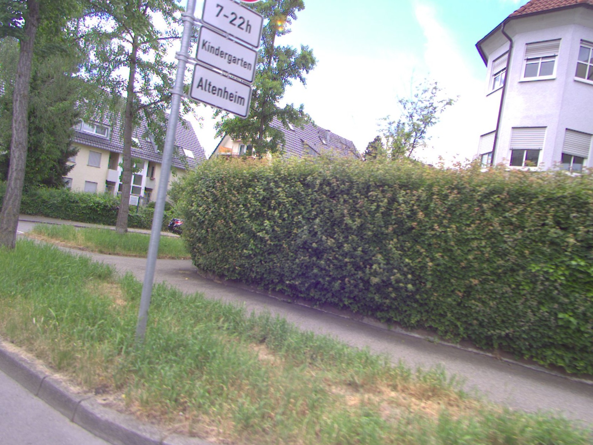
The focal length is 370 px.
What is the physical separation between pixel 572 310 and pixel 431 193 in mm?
2297

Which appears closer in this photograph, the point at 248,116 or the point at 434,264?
the point at 248,116

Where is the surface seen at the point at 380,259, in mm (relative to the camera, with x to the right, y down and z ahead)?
(1248, 520, 5345)

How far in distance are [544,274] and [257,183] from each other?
16.3 ft

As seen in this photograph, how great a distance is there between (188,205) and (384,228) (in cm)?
489

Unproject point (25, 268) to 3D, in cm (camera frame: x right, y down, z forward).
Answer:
(-359, 59, 511)

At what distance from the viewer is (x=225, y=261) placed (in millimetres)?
7742

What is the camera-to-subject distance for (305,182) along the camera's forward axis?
21.9ft

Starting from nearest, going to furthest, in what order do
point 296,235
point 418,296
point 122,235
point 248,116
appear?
point 248,116 < point 418,296 < point 296,235 < point 122,235

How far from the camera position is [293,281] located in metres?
6.56

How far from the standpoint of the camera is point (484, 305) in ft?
15.8

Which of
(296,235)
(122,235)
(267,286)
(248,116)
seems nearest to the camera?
(248,116)

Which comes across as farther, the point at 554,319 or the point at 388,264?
the point at 388,264

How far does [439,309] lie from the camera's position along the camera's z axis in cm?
530

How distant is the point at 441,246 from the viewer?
5145 mm

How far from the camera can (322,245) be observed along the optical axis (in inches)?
243

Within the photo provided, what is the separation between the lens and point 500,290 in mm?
4701

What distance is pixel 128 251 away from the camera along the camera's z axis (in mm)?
11260

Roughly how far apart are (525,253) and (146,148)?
41.0m

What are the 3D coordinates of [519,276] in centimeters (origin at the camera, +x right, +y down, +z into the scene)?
(293, 68, 460)

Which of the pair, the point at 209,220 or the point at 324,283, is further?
the point at 209,220

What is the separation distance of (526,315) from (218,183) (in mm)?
6023

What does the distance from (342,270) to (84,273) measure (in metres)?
4.06
